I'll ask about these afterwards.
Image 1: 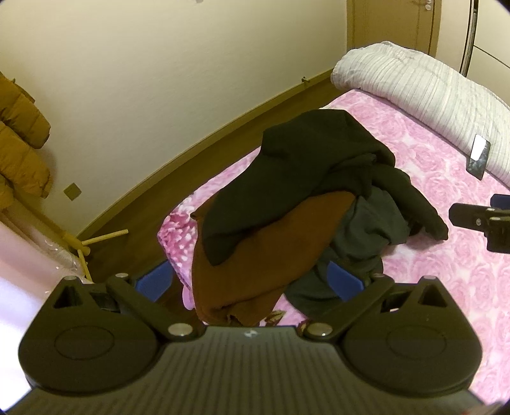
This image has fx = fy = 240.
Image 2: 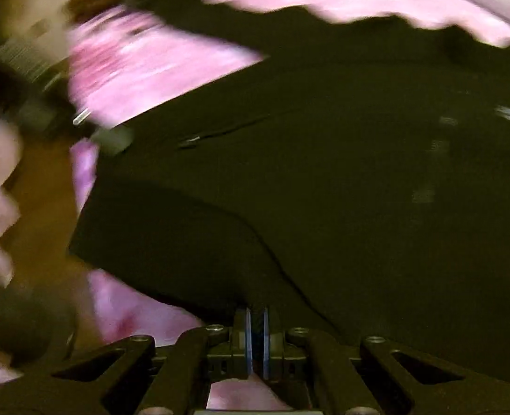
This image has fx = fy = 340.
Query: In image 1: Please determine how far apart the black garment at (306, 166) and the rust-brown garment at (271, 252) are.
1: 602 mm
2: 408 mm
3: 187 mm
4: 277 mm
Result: 3
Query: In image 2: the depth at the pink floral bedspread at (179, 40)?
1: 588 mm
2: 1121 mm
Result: 1
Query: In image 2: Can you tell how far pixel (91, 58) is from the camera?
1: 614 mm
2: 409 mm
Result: 1
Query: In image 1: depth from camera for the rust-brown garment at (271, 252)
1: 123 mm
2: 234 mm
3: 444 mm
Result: 3
